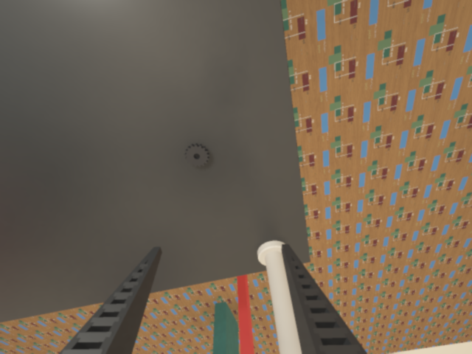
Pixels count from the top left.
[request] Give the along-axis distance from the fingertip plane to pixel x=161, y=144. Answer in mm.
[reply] 303 mm
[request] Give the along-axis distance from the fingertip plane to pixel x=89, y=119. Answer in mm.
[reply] 298 mm
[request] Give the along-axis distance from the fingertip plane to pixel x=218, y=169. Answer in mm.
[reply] 309 mm
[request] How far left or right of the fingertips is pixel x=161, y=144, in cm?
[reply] 14.0 cm left
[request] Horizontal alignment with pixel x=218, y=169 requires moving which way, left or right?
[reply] left
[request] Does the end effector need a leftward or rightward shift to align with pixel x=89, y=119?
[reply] left
